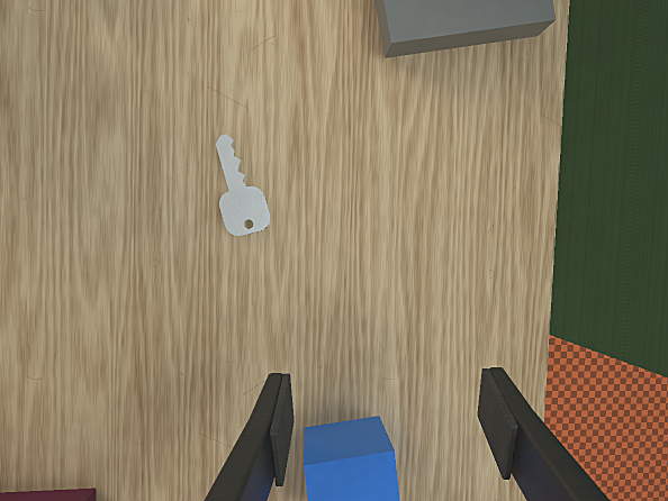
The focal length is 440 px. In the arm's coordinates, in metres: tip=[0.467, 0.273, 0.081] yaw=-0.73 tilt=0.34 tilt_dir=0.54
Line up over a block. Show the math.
Block: pixel (352, 481)
Going straight down, the gripper lands at: (362, 350)
Gap right in the picture ≈ -0.009 m
Gap up in the picture ≈ -0.042 m
Picture right, in the arm's axes = (cos(yaw), sin(yaw)) = (cos(-0.73), sin(-0.73)) = (0.745, -0.667)
Picture up, in the arm's axes = (-sin(yaw), cos(yaw)) = (0.667, 0.745)
Move = gap right · picture right + gap up · picture up = -0.009 · (0.745, -0.667) + (-0.042) · (0.667, 0.745) = (-0.035, -0.025) m
New position = tip + move = (0.467, 0.273) + (-0.035, -0.025) = (0.432, 0.248) m
Length of the move = √((-0.035)² + (-0.025)²) = 0.043 m
Lined up before the move (within 0.02 m)? 0.043 ≥ 0.02, so no
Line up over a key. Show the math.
Key: pixel (240, 194)
Going straight down, the gripper lands at: (362, 350)
Gap right in the picture ≈ -0.052 m
Gap up in the picture ≈ 0.072 m
Picture right, in the arm's axes = (cos(yaw), sin(yaw)) = (cos(-0.73), sin(-0.73)) = (0.745, -0.667)
Picture up, in the arm's axes = (-sin(yaw), cos(yaw)) = (0.667, 0.745)
Move = gap right · picture right + gap up · picture up = -0.052 · (0.745, -0.667) + 0.072 · (0.667, 0.745) = (0.009, 0.088) m
New position = tip + move = (0.467, 0.273) + (0.009, 0.088) = (0.476, 0.361) m
Length of the move = √(0.009² + 0.088²) = 0.088 m
Lined up before the move (within 0.02 m)? 0.088 ≥ 0.02, so no
